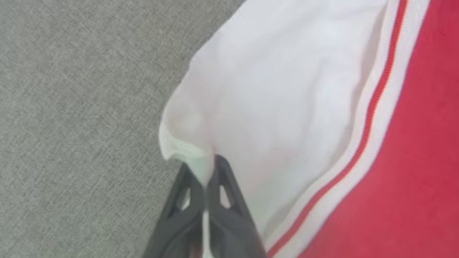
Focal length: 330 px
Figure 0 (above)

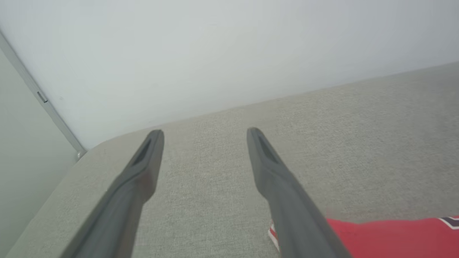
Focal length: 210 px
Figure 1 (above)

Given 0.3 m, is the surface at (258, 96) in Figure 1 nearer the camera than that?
no
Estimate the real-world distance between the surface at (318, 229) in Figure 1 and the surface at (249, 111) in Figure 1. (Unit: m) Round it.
roughly 0.38 m
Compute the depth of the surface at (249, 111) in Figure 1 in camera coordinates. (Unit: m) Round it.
roughly 0.44 m
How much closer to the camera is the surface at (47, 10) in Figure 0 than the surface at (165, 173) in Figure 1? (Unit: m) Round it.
0.14 m
